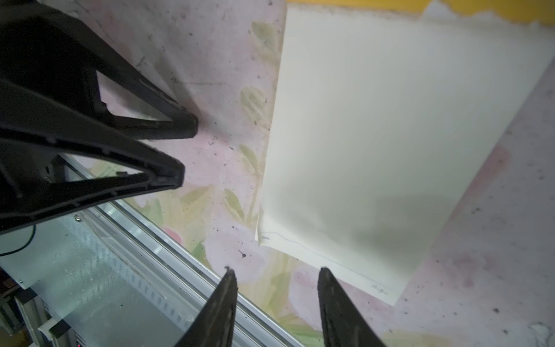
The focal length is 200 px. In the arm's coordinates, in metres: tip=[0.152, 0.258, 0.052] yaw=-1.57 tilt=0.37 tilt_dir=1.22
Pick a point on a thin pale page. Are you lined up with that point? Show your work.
Thin pale page: at (401, 97)
Going straight down, the gripper lands at: (298, 228)
Error right in the picture ≈ 0.045 m
Error up in the picture ≈ 0.080 m
Picture right, in the arm's axes = (cos(yaw), sin(yaw)) = (cos(-1.57), sin(-1.57)) = (0.001, -1.000)
Picture up, in the arm's axes = (-sin(yaw), cos(yaw)) = (1.000, 0.001)
Move = error right * picture right + error up * picture up = 0.045 * (0.001, -1.000) + 0.080 * (1.000, 0.001) = (0.080, -0.045) m
New position = tip + move = (0.152, 0.258) + (0.080, -0.045) = (0.232, 0.213) m
Length of the move = sqrt(0.080^2 + (-0.045)^2) = 0.092 m
Lined up (within 0.02 m)? 0.092 >= 0.02, so no
